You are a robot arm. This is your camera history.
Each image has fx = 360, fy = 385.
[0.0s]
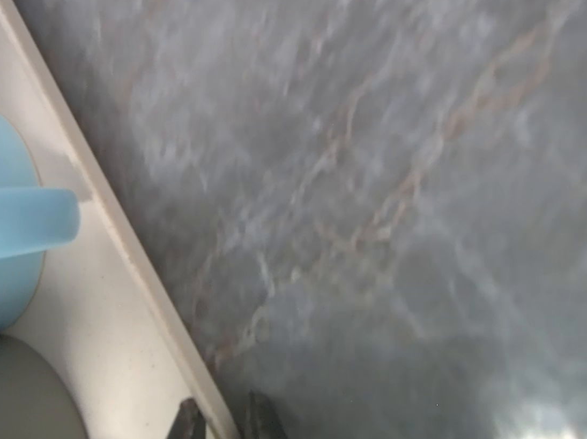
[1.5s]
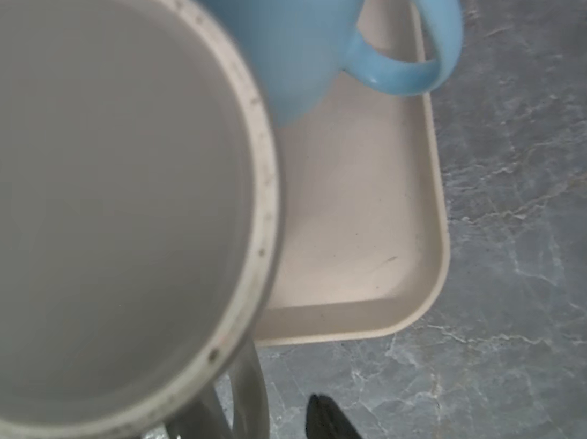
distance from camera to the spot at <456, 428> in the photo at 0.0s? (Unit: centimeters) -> 8.7 cm
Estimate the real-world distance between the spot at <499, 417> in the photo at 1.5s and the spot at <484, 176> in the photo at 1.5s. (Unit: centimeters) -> 9.8 cm
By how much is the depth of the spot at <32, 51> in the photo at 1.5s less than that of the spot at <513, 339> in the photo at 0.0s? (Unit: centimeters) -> 3.1 cm
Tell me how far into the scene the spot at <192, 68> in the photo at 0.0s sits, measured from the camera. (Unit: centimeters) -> 9.3 cm
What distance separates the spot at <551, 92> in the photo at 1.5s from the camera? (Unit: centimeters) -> 17.9 cm
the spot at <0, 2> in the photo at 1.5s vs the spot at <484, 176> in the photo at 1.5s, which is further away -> The spot at <484, 176> in the photo at 1.5s
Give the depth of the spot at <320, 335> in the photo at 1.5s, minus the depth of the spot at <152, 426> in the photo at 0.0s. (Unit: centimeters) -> 5.8 cm
